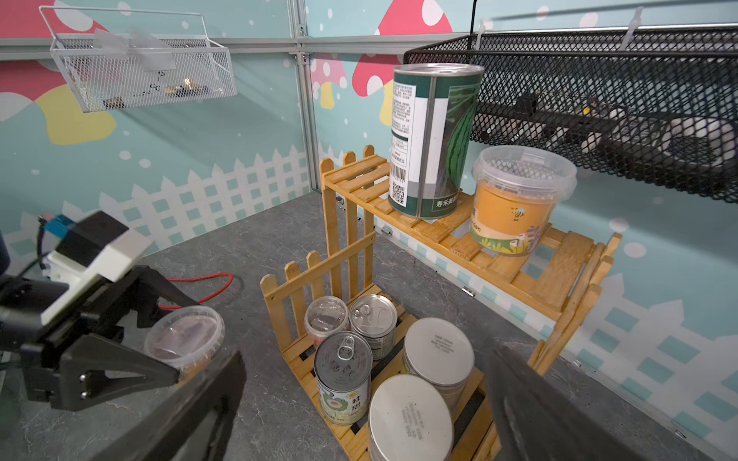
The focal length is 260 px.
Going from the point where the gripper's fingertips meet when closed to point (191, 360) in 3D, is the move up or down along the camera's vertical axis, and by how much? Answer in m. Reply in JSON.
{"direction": "down", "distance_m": 0.072}

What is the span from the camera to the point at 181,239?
733 mm

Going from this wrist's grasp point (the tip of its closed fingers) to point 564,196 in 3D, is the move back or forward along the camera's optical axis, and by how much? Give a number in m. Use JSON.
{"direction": "forward", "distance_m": 0.083}

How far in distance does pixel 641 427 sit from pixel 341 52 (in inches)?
32.24

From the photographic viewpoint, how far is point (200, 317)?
0.284m

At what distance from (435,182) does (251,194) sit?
72.4 centimetres

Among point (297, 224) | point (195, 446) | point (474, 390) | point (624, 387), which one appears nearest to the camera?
point (195, 446)

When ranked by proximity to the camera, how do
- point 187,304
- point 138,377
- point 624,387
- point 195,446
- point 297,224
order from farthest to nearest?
point 297,224
point 624,387
point 187,304
point 138,377
point 195,446

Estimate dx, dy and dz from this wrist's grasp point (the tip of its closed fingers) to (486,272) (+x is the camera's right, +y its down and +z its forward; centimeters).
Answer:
(9.9, -1.3, 11.2)

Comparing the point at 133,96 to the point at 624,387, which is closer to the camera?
the point at 624,387

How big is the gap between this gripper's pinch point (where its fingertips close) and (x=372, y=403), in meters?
0.222

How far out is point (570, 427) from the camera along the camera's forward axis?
0.061m

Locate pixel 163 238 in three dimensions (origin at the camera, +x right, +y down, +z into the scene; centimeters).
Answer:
(-54.6, 3.9, 70.5)

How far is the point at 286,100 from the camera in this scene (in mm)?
781

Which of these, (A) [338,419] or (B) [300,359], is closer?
(A) [338,419]

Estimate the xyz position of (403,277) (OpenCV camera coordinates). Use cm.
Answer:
(9.0, 11.4, 58.9)

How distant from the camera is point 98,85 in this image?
43.3cm

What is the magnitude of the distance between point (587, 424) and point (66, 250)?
31.7 cm

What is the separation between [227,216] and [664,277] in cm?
94.5

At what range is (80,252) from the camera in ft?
0.662

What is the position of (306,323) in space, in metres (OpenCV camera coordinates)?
(-0.087, 0.142, 0.392)

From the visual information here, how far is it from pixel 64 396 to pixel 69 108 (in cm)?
56.9

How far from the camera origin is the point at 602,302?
0.412 m

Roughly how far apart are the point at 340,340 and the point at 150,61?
55.5cm

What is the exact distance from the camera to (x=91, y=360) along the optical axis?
0.207 metres

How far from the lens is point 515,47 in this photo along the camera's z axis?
0.349m

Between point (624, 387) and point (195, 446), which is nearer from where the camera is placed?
point (195, 446)
